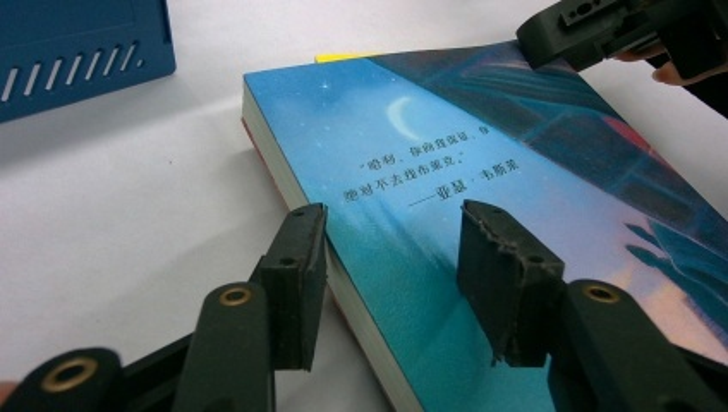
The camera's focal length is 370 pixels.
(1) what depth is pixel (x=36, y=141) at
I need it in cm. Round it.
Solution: 13cm
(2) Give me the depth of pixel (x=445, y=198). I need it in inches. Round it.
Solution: 4in
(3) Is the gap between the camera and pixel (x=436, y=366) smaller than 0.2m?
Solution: Yes
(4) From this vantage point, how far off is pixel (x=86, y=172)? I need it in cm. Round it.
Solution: 13cm
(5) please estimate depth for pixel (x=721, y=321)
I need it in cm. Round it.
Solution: 11cm
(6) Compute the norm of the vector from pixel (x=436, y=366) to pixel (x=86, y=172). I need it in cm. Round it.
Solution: 13cm
